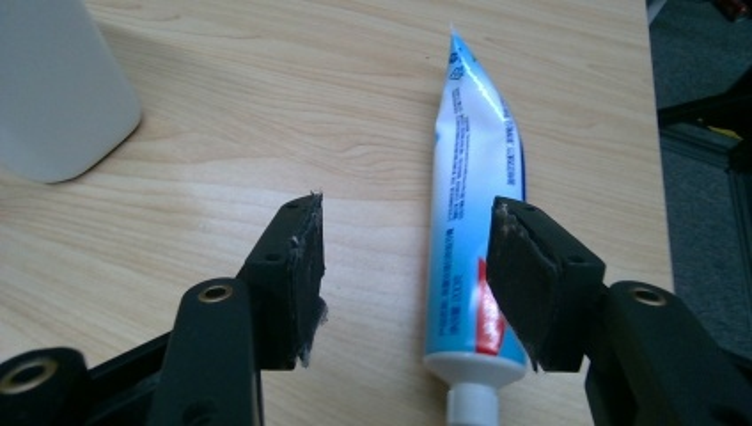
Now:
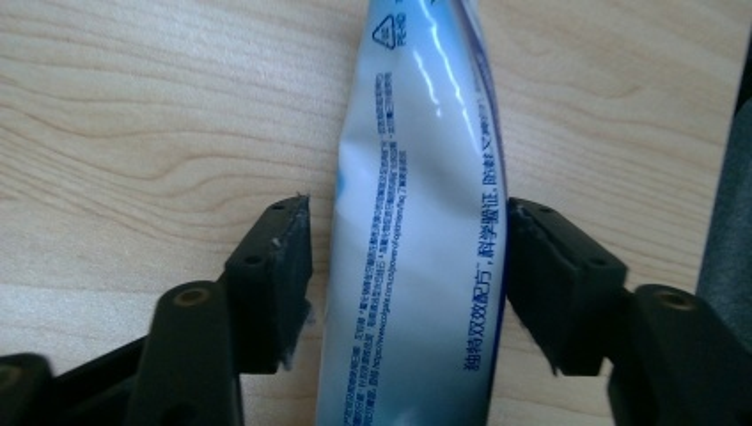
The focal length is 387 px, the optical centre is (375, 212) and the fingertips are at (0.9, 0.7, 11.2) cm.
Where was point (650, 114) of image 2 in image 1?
[605, 135]
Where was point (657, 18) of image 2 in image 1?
[595, 97]
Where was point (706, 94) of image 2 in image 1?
[638, 128]
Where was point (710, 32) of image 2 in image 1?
[630, 103]
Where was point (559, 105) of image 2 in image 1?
[548, 130]
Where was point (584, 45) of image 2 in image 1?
[557, 107]
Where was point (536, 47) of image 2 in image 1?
[530, 107]
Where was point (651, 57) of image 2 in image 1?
[598, 112]
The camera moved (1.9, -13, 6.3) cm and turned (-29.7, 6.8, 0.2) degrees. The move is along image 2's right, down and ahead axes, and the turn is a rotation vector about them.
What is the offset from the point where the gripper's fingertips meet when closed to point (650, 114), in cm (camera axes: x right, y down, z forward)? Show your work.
Match in image 1: (605, 135)
Lens distortion: small
Without the rotation = (605, 135) rotated by (29.7, -6.8, -0.2) degrees = (599, -108)
Disparity in y = -108 − 114 = -222 px
Pixels from centre = -108 − 212 = -320 px
Depth = (focal length × move down − pixels from centre × move ahead) / disparity = (387 × (-13) − (-320) × 6.3) / (-222) = (-5031 − (-2016)) / (-222) = -3015 / (-222) = 13.6 cm
Right of the camera = (x − centre x) × depth / focal length = (650 − 375) × 13.6 / 387 = 9.7 cm
Down from the camera = (y − centre y) × depth / focal length = (114 − 212) × 13.6 / 387 = -3.4 cm
From the fingertips = (right, down, depth) − fingertips = (9.7, -3.4, 13.6) − (0.9, 0.7, 11.2) = (8.8, -4.1, 2.4) cm
Between the fingers? no
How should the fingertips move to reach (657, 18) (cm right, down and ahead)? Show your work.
Match in image 1: (595, 97)
Lens distortion: small
Without the rotation = (595, 97) rotated by (29.7, -6.8, -0.2) degrees = (603, -171)
Disparity in y = -171 − 18 = -189 px
Pixels from centre = -171 − 212 = -383 px
Depth = (focal length × move down − pixels from centre × move ahead) / disparity = (387 × (-13) − (-383) × 6.3) / (-189) = (-5031 − (-2412.9)) / (-189) = -2618.1 / (-189) = 13.9 cm
Right of the camera = (x − centre x) × depth / focal length = (657 − 375) × 13.9 / 387 = 10.1 cm
Down from the camera = (y − centre y) × depth / focal length = (18 − 212) × 13.9 / 387 = -7.0 cm
From the fingertips = (right, down, depth) − fingertips = (10.1, -7.0, 13.9) − (0.9, 0.7, 11.2) = (9.2, -7.7, 2.7) cm
Between the fingers? no
